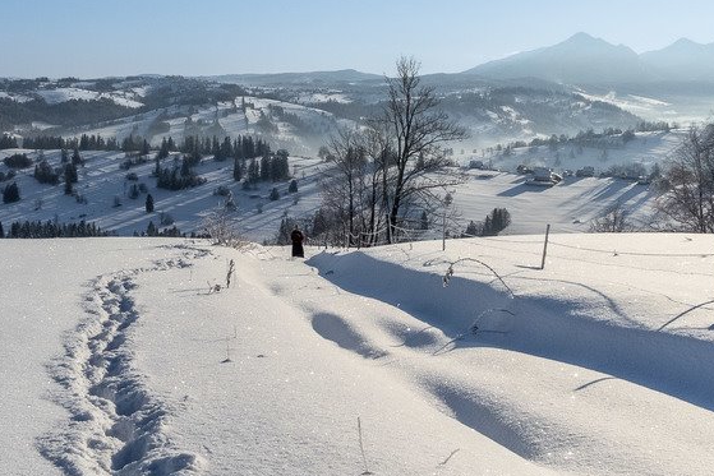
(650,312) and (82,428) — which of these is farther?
(650,312)

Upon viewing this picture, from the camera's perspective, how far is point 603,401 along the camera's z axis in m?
4.89

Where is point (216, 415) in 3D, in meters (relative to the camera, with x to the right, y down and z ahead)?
(-0.95, 1.19, 4.38)

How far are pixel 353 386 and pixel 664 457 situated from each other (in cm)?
216

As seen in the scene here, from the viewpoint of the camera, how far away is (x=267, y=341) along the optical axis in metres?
6.35

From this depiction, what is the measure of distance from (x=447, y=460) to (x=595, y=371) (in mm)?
2402

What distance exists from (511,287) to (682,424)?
327 centimetres

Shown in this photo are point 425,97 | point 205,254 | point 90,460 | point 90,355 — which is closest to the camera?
point 90,460

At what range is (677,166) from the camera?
1565 inches

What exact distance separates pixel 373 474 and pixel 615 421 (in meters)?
1.91

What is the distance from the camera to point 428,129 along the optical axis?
26.8m

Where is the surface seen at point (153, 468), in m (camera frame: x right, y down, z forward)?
(-1.15, 1.31, 3.68)

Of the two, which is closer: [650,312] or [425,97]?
[650,312]

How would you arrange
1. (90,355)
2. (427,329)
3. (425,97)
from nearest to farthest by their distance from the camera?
(90,355) → (427,329) → (425,97)

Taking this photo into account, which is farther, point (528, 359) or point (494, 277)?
point (494, 277)

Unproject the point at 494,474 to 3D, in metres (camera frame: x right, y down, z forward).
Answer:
(0.74, 1.27, 3.61)

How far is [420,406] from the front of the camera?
4.86 m

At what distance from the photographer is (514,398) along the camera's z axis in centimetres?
494

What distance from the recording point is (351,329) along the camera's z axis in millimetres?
7285

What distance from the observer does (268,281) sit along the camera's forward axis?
10453 millimetres

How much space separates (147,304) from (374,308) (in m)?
2.81

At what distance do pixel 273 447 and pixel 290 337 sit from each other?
278cm

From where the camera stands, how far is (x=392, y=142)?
31.1 meters
